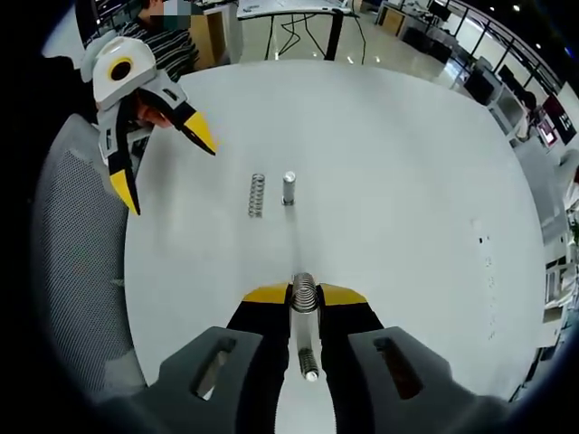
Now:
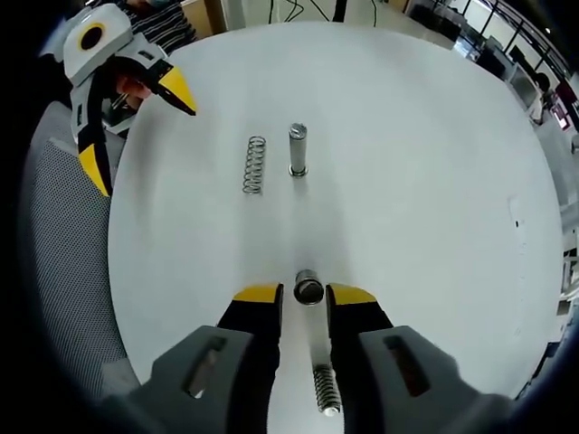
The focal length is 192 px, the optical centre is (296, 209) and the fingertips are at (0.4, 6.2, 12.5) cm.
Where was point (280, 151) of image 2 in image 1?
[275, 186]
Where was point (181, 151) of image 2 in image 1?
[196, 178]
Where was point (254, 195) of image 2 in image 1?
[256, 218]
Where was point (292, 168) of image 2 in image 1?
[284, 199]
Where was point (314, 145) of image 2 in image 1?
[305, 177]
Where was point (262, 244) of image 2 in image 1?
[262, 254]
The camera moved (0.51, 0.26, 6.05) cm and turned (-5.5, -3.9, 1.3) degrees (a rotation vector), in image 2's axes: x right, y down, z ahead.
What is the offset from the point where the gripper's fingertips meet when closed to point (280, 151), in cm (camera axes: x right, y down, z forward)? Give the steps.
Match in image 1: (275, 186)
Lens distortion: small
Corrected for the turn = (275, 186) rotated by (5.5, 3.9, -1.3) degrees = (287, 168)
Disparity in y = 168 - 151 = 17 px
Pixels from centre = 168 - 209 = -41 px
Depth = (focal length * move down - pixels from centre * move ahead) / disparity = (192 * 0.26 - (-41) * 6.05) / 17 = (49.92 - (-248.05)) / 17 = 297.97 / 17 = 17.5 cm
Right of the camera = (x - centre x) * depth / focal length = (280 - 296) * 17.5 / 192 = -1.5 cm
Down from the camera = (y - centre y) * depth / focal length = (151 - 209) * 17.5 / 192 = -5.3 cm
Offset = (right, down, depth) - fingertips = (-1.5, -5.3, 17.5) - (0.4, 6.2, 12.5) = (-1.9, -11.5, 5.0) cm
Between the fingers? no
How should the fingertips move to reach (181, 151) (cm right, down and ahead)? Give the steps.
Match in image 1: (196, 178)
Lens distortion: too large to triangulate
Estimated depth ~ 18.1 cm
Right of the camera ~ -12.9 cm
Down from the camera ~ -6.5 cm
Offset = (right, down, depth) - fingertips = (-12.9, -6.5, 18.1) - (0.4, 6.2, 12.5) = (-13.3, -12.7, 5.6) cm
Between the fingers? no
